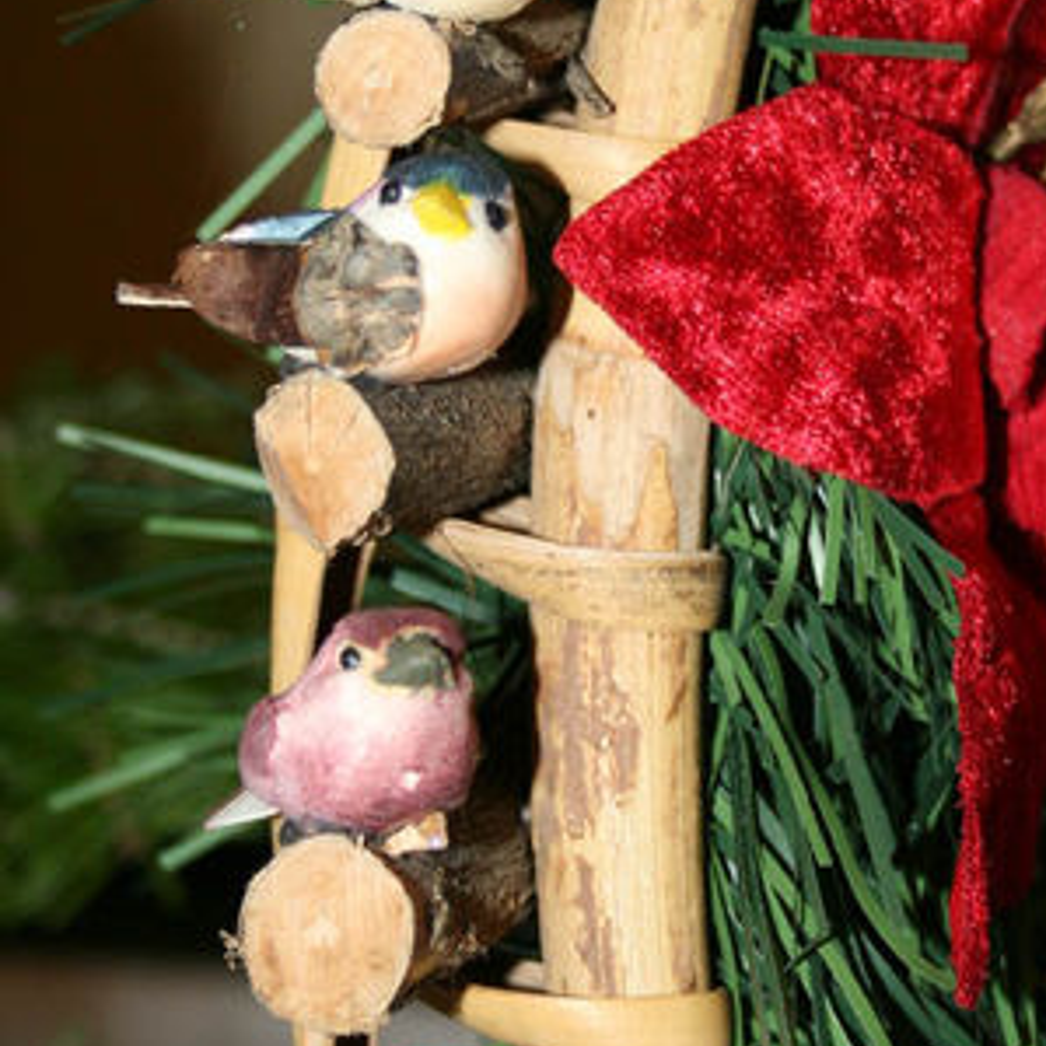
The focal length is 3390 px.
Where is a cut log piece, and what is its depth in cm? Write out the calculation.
Pixel: (379, 914)
Edge pixels: (250, 977), (526, 848)
Size in pixels = √((526 − 250)² + (977 − 848)²) = 305 px
Actual size ≈ 3.8 cm
Depth = focal length × actual size ÷ size in pixels = 3390 × 3.8 ÷ 305 = 42.2 cm
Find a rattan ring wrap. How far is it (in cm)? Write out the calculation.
Pixel: (603, 1030)
Edge pixels: (425, 995), (729, 1040)
Size in pixels = √((729 − 425)² + (1040 − 995)²) = 307 px
Actual size ≈ 4.0 cm
Depth = focal length × actual size ÷ size in pixels = 3390 × 4.0 ÷ 307 = 44.2 cm
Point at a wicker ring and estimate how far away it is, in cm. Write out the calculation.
Pixel: (592, 578)
Edge pixels: (428, 540), (722, 603)
Size in pixels = √((722 − 428)² + (603 − 540)²) = 301 px
Actual size ≈ 3.8 cm
Depth = focal length × actual size ÷ size in pixels = 3390 × 3.8 ÷ 301 = 42.8 cm
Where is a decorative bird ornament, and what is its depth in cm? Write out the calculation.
Pixel: (369, 274)
Edge pixels: (127, 306), (523, 250)
Size in pixels = √((523 − 127)² + (306 − 250)²) = 400 px
Actual size ≈ 5.0 cm
Depth = focal length × actual size ÷ size in pixels = 3390 × 5.0 ÷ 400 = 42.4 cm
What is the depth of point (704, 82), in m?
0.433
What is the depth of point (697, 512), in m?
0.439
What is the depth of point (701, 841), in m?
0.443
